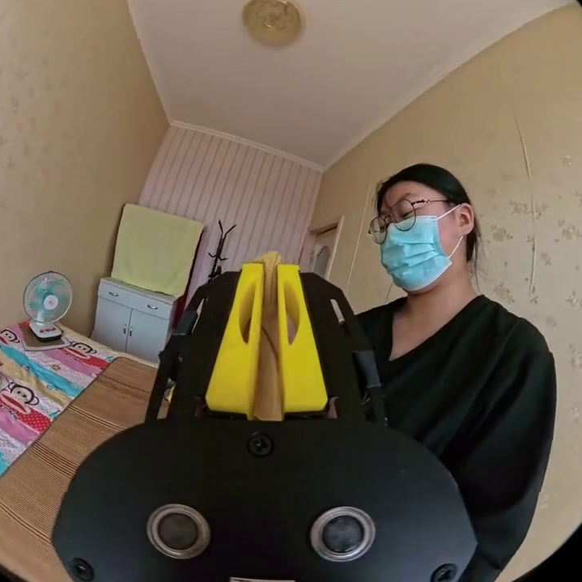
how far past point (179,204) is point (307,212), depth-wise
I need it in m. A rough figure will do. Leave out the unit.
0.5

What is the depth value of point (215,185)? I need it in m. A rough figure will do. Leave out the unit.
2.9

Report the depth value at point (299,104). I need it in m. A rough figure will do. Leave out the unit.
2.1

